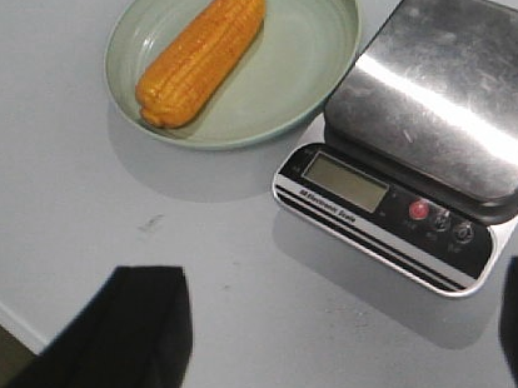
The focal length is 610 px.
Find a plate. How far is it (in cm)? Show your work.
Pixel: (300, 55)
Edges: (110, 93), (356, 3)
Size in pixels = sqrt((356 - 110)^2 + (93 - 3)^2) = 262 px
Real size ≈ 19.5 cm
Distance = focal length * real size / size in pixels = 610 * 19.5 / 262 = 45.4 cm
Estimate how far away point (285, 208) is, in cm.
38.7
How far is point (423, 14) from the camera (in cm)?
43.2
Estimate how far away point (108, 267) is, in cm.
40.5
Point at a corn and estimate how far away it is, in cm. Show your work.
Pixel: (180, 80)
Edges: (178, 33), (227, 74)
Size in pixels = sqrt((227 - 178)^2 + (74 - 33)^2) = 64 px
Real size ≈ 4.5 cm
Distance = focal length * real size / size in pixels = 610 * 4.5 / 64 = 42.9 cm
